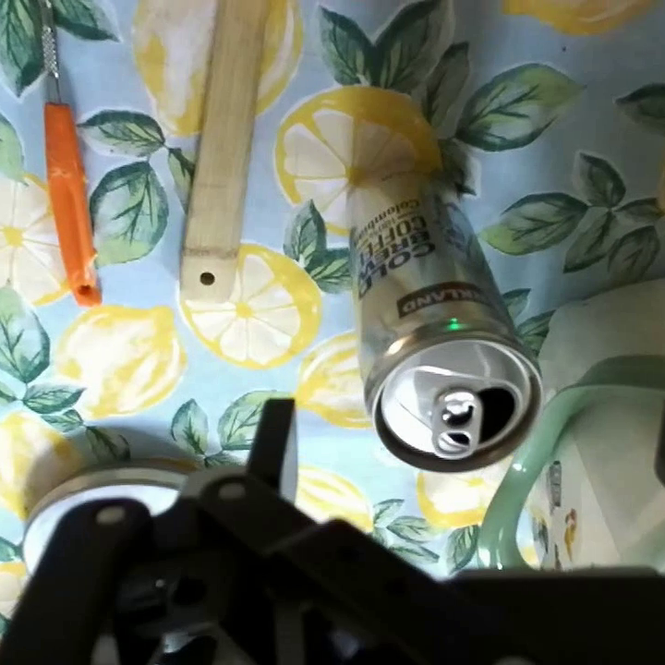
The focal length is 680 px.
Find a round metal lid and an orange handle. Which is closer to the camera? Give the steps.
Round metal lid: at (148, 483), depth ≈ 40.4 cm
Orange handle: at (66, 169), depth ≈ 30.4 cm
Comparison: 30.4 < 40.4
Answer: orange handle
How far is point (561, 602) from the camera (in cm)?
9.0
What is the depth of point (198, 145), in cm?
31.2
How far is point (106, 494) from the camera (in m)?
0.42
